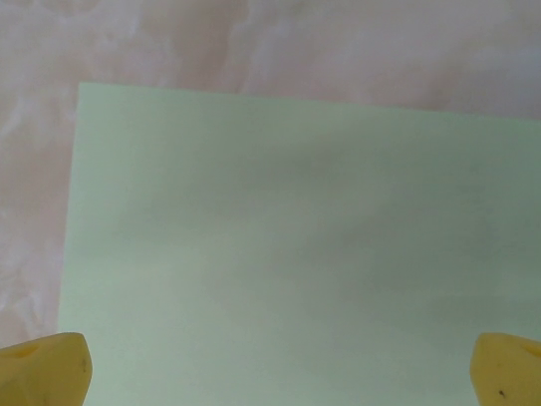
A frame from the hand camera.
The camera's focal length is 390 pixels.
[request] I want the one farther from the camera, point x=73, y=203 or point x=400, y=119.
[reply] I'd go with point x=73, y=203.
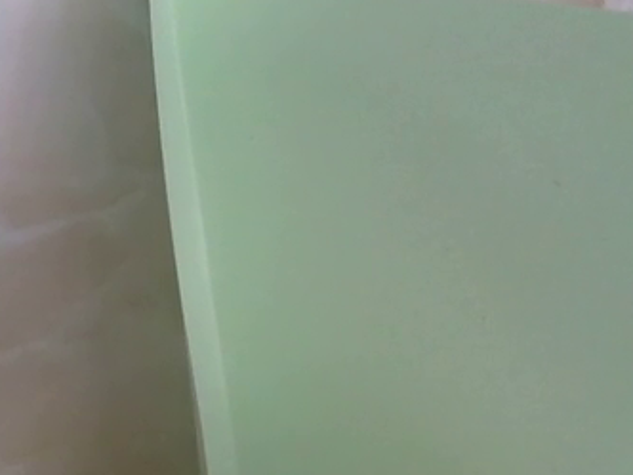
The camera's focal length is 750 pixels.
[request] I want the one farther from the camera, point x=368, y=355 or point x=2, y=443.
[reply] I'd go with point x=368, y=355.
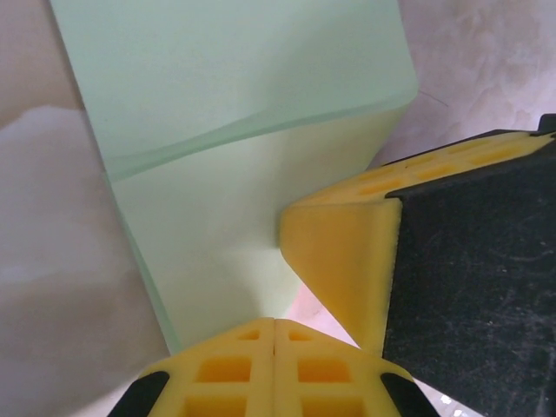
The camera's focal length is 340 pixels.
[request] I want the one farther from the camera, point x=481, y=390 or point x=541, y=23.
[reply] I'd go with point x=541, y=23.
